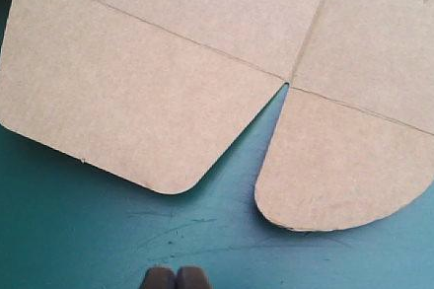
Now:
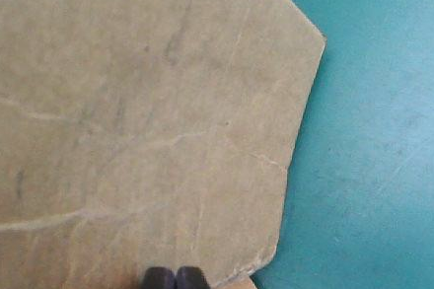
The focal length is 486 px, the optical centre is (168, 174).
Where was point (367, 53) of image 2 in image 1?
out of view
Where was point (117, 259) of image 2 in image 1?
out of view
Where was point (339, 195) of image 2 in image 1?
out of view
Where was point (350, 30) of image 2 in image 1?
out of view
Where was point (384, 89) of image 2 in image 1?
out of view
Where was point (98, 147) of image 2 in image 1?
out of view
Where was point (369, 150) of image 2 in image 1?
out of view
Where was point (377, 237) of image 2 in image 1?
out of view
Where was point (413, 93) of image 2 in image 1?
out of view
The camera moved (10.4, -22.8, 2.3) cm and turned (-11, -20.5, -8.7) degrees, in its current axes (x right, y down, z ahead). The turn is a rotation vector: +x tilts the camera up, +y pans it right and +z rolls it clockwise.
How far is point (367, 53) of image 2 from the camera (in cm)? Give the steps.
Same point in image 1: out of view, so can't triangulate
Depth by eye ≈ 21.8 cm
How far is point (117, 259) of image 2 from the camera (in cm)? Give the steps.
Same point in image 1: out of view, so can't triangulate
Depth by eye ≈ 11.7 cm
